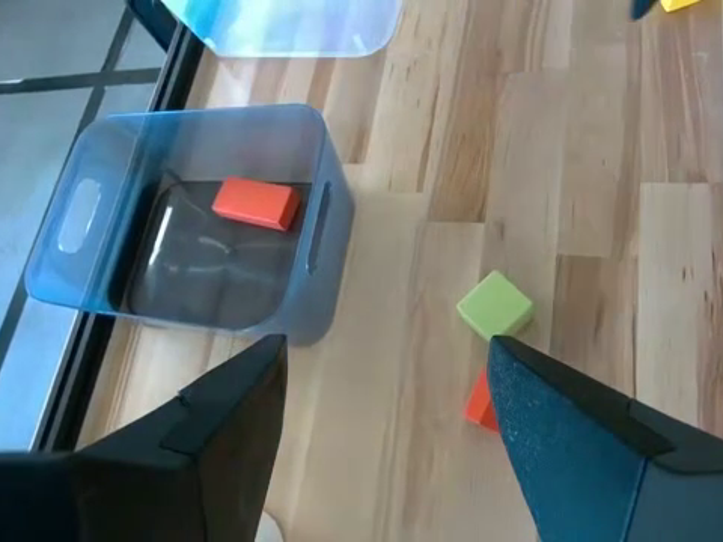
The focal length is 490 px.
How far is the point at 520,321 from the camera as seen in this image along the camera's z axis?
0.879 ft

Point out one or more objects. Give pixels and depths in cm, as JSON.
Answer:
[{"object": "green cube", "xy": [494, 306], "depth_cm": 26.9}]

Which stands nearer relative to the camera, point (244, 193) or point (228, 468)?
point (228, 468)

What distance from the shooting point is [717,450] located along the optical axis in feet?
0.203

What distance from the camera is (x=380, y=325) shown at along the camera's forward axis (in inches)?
12.40

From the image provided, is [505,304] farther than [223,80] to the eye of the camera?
No

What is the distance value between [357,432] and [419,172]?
17.9 cm

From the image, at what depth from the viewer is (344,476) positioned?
290 mm

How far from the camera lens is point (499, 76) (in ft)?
1.146

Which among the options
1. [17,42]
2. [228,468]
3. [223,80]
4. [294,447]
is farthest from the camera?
[17,42]

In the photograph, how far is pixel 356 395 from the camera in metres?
0.305

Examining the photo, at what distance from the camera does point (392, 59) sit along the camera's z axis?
0.384 meters

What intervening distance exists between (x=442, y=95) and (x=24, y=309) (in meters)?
1.943

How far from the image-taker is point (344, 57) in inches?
15.74

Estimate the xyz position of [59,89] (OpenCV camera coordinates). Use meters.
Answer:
(-1.349, -0.811, 2.138)

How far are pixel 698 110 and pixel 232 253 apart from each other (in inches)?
12.65

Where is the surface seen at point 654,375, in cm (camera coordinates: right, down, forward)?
(15.5, 5.5, 25.9)
